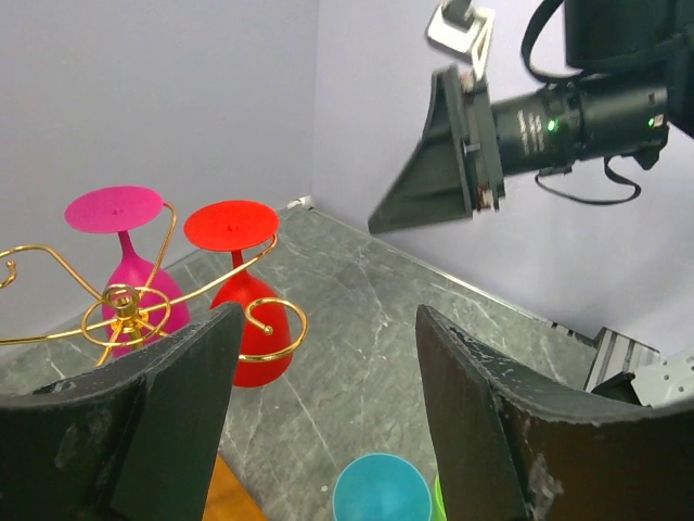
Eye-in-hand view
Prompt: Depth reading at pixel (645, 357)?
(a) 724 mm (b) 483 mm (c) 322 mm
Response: (a)

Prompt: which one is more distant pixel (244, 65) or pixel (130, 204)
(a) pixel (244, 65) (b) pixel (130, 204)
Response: (a)

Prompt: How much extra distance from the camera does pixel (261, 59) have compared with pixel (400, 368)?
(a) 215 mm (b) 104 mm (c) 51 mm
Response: (b)

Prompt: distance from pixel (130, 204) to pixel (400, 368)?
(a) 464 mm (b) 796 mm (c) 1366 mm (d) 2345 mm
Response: (a)

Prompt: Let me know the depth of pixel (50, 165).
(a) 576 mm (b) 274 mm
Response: (a)

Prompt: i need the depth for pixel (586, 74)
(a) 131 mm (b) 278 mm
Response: (b)

